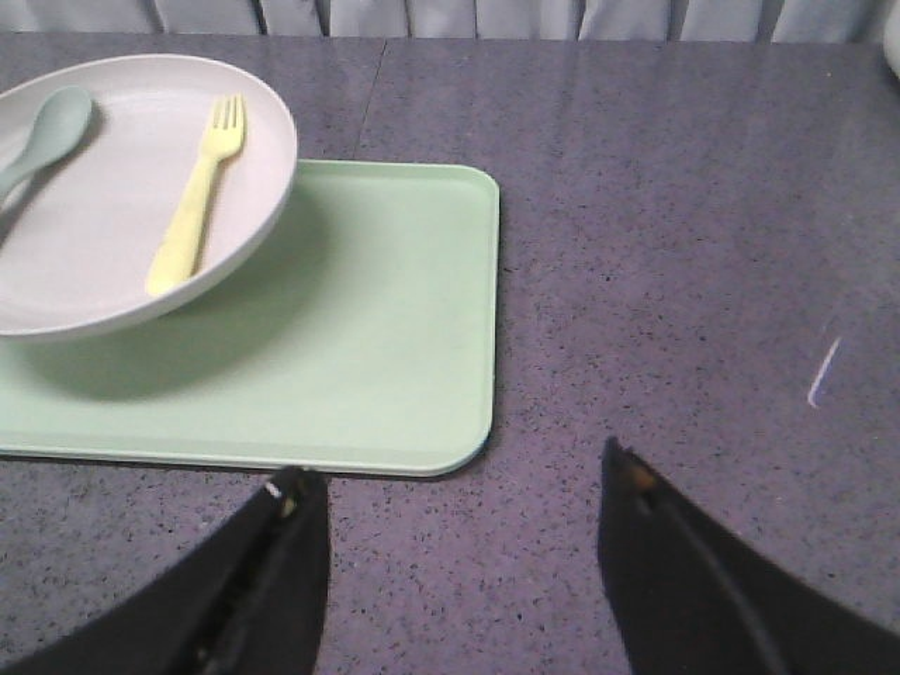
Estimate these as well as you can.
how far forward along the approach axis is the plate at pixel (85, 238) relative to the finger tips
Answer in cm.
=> 34.4 cm
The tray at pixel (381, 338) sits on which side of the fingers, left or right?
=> left
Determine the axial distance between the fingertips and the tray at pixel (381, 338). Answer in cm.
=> 27.3 cm
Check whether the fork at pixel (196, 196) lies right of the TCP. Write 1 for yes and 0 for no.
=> 0
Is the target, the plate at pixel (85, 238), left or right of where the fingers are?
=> left
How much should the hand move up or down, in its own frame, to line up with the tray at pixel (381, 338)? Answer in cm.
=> down: 7.9 cm
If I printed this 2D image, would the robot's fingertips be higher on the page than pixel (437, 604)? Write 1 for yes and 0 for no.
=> 1
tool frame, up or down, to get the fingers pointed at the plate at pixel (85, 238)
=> down
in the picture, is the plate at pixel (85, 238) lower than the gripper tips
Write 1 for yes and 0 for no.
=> 0
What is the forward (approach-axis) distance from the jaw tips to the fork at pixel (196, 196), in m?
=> 0.345 m
